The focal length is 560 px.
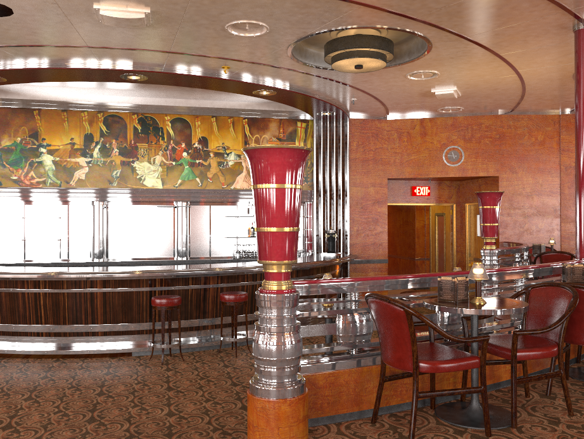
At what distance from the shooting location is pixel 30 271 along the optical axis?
6806 millimetres

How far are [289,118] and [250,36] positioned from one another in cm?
448

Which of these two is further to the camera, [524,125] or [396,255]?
[396,255]

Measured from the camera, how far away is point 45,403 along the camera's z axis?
510 centimetres

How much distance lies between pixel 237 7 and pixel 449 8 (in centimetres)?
196

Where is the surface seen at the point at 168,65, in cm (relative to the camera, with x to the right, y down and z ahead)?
(-156, -194, 709)

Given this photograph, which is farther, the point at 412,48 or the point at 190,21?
the point at 412,48

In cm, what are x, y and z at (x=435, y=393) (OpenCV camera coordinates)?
(80, 97, 314)

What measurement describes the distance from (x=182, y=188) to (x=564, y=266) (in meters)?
6.85

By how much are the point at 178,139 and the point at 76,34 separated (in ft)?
13.5

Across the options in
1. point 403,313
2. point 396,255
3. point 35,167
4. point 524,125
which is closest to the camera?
point 403,313

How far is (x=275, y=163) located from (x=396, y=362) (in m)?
1.33

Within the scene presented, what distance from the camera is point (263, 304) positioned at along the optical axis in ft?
9.73

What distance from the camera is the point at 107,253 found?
9.91m

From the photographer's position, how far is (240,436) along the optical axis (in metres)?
4.28

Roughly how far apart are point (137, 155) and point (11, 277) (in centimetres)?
373

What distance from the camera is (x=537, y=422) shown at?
342cm

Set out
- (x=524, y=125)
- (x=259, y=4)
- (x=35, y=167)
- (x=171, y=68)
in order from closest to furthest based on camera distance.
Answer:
(x=259, y=4), (x=171, y=68), (x=35, y=167), (x=524, y=125)

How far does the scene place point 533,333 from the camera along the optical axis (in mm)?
3357

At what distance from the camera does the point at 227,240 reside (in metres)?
10.4

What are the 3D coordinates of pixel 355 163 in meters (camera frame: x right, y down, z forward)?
(1.19, -1.04, 10.44)

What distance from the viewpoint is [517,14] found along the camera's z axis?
5350mm

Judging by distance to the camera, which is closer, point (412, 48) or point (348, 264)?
point (412, 48)
